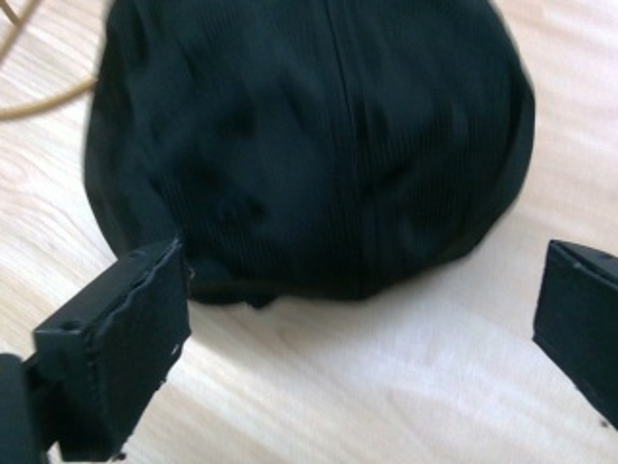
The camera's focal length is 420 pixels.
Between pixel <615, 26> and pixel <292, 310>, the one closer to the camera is pixel <292, 310>.
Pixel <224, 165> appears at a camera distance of 16 cm.
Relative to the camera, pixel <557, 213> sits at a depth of 23 cm.
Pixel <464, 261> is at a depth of 22 cm.
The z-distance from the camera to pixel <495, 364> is 20 cm.
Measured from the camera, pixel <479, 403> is 20 cm away.
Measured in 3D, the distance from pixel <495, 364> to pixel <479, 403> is 2 cm.
